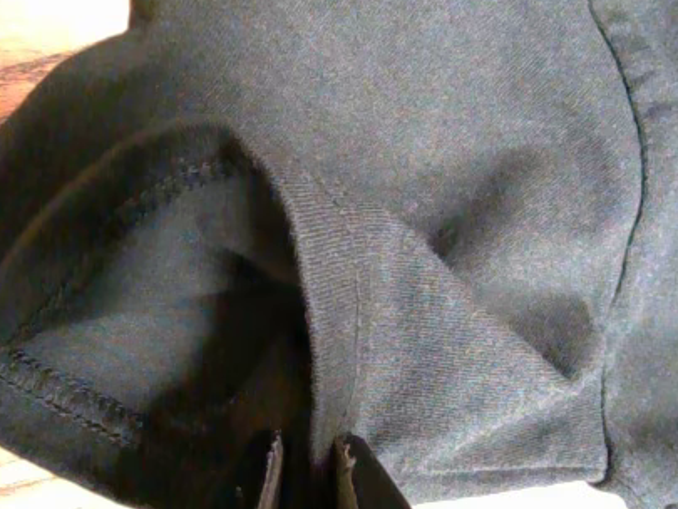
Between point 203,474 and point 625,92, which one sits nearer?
point 203,474

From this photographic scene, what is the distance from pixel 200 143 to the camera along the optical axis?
10.3 centimetres

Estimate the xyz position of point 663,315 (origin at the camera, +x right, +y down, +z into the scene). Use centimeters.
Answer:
(9.7, 1.8, 16.5)

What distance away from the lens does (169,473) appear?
116mm

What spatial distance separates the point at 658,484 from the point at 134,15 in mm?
195

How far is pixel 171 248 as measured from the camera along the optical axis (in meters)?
0.107

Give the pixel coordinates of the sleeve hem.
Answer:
(42, 387)

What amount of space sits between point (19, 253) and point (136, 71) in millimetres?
39

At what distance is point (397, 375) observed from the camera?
0.405ft

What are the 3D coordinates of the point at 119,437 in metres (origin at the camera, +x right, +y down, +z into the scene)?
(-0.047, 0.039, 0.112)

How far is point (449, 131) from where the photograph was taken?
12.6 centimetres

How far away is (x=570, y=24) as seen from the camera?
13.2 centimetres

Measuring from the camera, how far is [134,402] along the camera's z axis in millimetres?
114

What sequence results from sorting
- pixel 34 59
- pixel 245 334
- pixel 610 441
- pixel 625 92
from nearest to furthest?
pixel 34 59
pixel 245 334
pixel 625 92
pixel 610 441

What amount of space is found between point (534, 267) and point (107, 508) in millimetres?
118

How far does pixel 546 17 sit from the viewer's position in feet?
0.423

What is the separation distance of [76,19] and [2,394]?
7.3 cm

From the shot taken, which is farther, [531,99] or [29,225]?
[531,99]
